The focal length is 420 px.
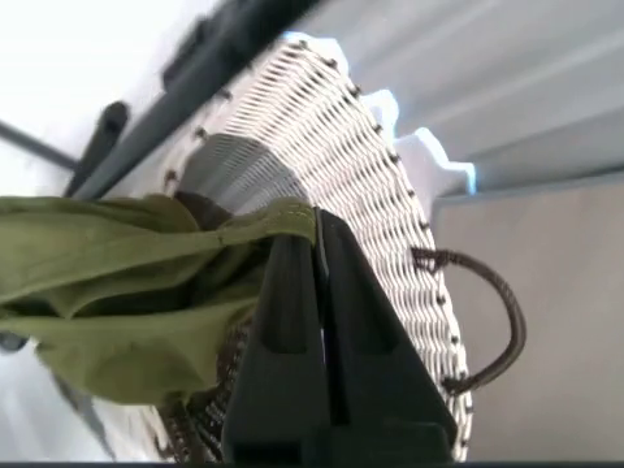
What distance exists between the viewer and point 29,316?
7.02 inches

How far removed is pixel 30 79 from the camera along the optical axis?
0.594 metres

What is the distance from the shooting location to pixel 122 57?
694mm

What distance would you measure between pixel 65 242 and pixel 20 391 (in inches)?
19.99

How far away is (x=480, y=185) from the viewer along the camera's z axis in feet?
4.336

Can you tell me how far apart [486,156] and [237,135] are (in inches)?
37.70

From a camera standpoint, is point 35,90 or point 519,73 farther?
point 519,73

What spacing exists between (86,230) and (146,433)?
0.114m

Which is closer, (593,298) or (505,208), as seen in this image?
(593,298)

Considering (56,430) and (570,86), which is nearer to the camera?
(56,430)

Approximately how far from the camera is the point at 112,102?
2.195ft

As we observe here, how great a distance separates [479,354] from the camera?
1008 millimetres

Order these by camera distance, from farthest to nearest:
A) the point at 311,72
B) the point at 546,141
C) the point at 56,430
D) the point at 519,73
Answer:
the point at 546,141
the point at 519,73
the point at 56,430
the point at 311,72

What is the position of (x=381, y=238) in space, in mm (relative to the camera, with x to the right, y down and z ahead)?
(72, 5, 457)

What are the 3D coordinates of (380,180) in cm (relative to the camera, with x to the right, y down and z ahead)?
(6.5, -5.3, 42.4)

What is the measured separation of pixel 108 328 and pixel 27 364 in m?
0.513

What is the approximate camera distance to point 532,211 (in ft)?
3.539

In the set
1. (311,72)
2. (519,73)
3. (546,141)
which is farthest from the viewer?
(546,141)

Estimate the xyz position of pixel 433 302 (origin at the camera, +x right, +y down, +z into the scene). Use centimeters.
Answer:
(11.7, 6.7, 42.5)

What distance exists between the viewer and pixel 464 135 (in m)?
1.142

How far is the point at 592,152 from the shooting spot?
3.599ft

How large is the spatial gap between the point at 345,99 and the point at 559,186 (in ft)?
2.861

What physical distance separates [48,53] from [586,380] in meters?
1.129
